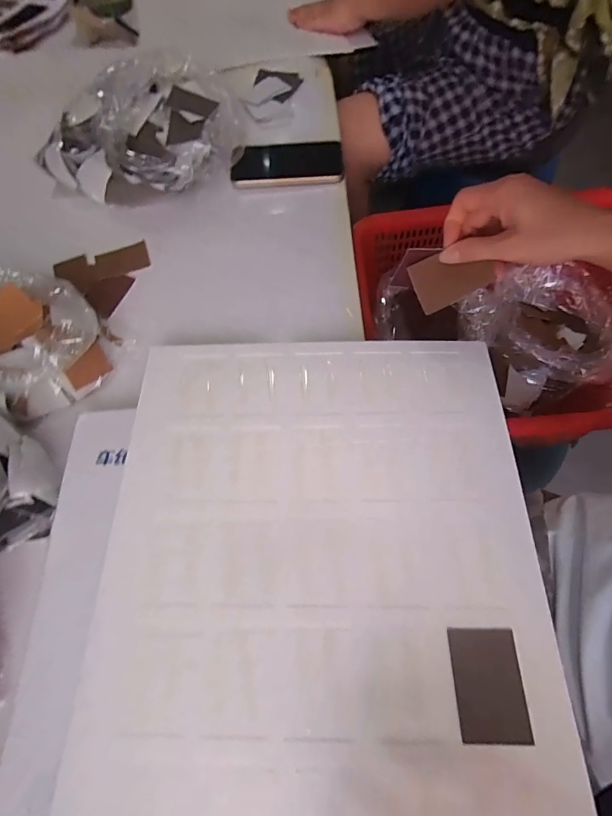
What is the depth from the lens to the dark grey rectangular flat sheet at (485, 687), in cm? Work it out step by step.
Edges: (481, 629), (498, 745)
Actual size across the view ≈ 8.4 cm
Size in pixels = √((498 − 481)² + (745 − 629)²) = 117 px
Focal length ≈ 400 px
Distance from the camera = focal length × actual size / size in pixels = 400 × 8.4 / 117 = 28.7 cm
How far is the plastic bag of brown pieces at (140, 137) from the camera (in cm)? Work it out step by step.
Edges: (43, 146), (242, 146)
Actual size across the view ≈ 27.4 cm
Size in pixels = 242 − 43 = 199 px
Distance from the camera = focal length × actual size / size in pixels = 400 × 27.4 / 199 = 55.1 cm
